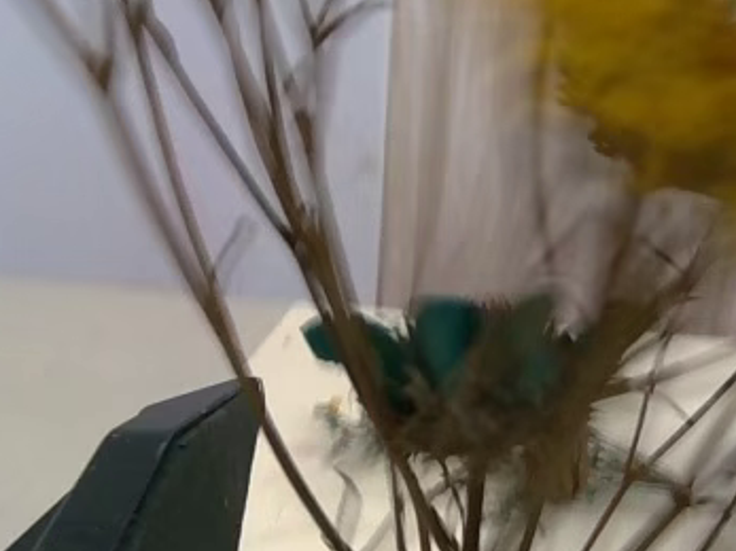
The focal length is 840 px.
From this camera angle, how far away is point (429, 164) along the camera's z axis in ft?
2.73

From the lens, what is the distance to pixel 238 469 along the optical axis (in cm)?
9.6

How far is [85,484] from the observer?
0.07 meters

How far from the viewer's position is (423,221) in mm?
845

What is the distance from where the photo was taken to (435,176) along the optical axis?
0.83m

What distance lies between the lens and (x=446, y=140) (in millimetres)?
823

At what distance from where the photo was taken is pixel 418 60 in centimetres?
80.8
